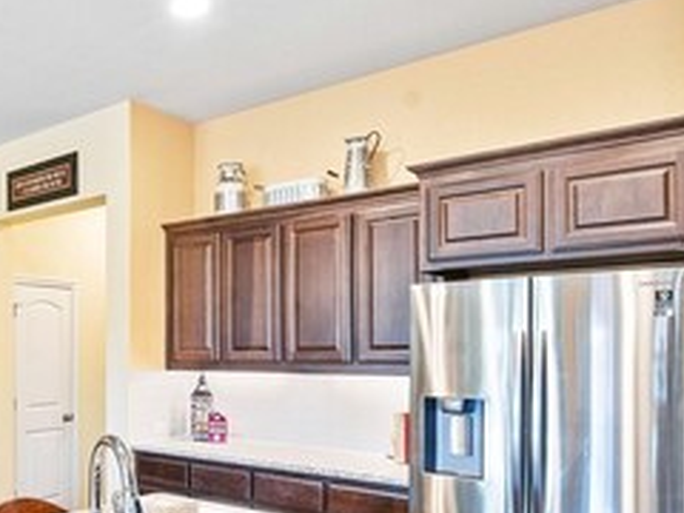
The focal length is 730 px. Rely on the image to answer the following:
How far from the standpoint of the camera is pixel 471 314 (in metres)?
3.05

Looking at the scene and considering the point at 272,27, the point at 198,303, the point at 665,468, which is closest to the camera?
the point at 665,468

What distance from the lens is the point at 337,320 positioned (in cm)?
377

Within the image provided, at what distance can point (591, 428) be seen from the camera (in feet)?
9.19

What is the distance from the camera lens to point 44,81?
3.77 meters

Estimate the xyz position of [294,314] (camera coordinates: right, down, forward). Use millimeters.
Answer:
(-279, 313, 3883)

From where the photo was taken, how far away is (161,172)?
441 centimetres

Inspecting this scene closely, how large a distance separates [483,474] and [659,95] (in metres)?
1.75

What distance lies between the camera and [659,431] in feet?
8.93

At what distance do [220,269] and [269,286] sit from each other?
1.16ft

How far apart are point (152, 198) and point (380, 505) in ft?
7.29

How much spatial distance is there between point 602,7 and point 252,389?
2.43 metres

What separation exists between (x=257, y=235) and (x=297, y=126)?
0.73 metres

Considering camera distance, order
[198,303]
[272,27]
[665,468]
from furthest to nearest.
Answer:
[198,303] > [272,27] > [665,468]

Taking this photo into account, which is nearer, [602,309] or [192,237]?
[602,309]

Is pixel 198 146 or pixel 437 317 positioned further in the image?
pixel 198 146

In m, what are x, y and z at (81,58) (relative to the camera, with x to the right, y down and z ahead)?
(-1.31, -0.99, 3.55)

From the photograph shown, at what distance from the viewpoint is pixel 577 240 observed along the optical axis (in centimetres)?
315

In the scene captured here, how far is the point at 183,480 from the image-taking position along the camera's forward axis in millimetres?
3737

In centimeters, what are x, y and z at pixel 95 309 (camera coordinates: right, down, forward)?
(-211, 43, 593)

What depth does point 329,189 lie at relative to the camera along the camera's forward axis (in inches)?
162

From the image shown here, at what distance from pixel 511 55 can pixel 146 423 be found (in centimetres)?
262
